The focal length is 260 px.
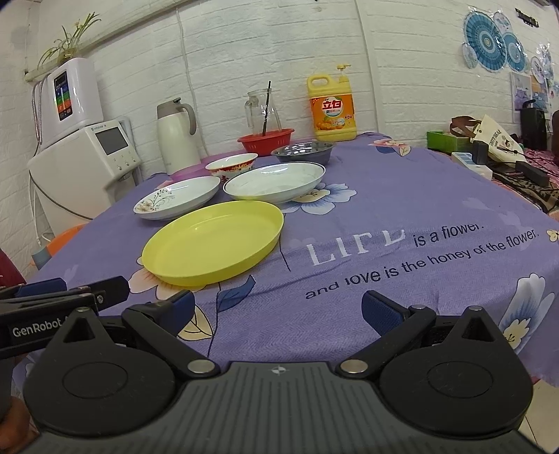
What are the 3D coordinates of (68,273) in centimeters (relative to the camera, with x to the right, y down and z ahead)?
(-34.0, 7.2, 30.9)

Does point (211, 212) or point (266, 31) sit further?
point (266, 31)

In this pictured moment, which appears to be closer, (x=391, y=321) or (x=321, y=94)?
(x=391, y=321)

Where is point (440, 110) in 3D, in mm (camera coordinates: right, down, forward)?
(661, -489, 856)

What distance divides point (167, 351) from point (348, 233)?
24.7cm

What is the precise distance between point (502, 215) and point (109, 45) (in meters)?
1.30

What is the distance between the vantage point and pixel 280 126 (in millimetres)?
776

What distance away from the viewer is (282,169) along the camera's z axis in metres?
0.50

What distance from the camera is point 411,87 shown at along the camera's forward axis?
2.695 feet

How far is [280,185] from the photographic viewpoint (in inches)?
18.05

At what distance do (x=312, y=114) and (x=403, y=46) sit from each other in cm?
49.6

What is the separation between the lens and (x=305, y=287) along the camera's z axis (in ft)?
0.71

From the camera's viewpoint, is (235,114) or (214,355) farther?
(235,114)

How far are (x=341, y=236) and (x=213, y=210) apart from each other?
19.9 cm

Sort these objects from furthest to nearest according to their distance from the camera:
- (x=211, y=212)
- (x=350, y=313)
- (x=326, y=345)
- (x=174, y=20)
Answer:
(x=174, y=20)
(x=211, y=212)
(x=350, y=313)
(x=326, y=345)

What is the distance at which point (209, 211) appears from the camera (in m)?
0.38

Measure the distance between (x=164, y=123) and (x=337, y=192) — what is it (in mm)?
664

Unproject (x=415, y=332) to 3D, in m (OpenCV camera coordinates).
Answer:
(0.042, 0.033, 0.070)

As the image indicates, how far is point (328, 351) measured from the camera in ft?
0.50

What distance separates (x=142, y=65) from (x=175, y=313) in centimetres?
105.5

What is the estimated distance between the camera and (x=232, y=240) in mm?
316

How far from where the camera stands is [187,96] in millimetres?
833

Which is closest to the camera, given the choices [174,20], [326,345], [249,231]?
[326,345]
